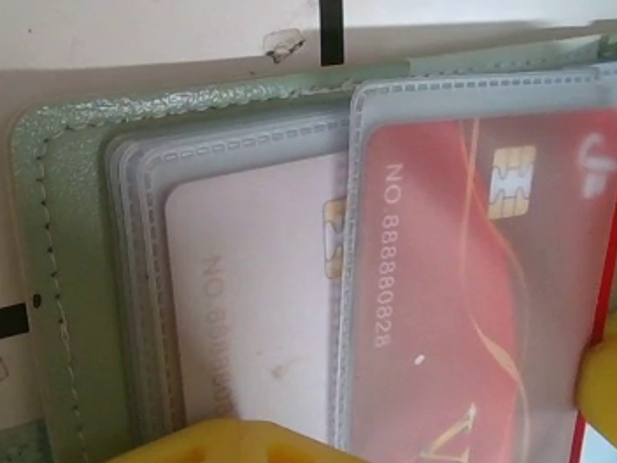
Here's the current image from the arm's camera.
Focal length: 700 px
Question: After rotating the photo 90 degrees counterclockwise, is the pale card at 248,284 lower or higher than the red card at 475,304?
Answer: lower

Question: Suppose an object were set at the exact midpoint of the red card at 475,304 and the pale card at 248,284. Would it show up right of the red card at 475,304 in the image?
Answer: no

